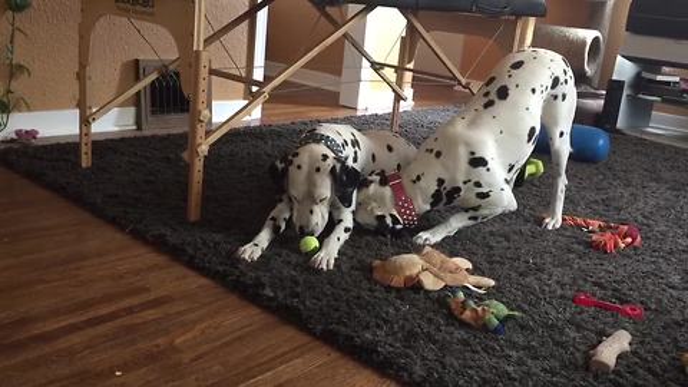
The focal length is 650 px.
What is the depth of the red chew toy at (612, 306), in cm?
142.8
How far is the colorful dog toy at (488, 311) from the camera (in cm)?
131.2
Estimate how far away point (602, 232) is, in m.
1.877
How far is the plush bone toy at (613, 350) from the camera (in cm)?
120.1
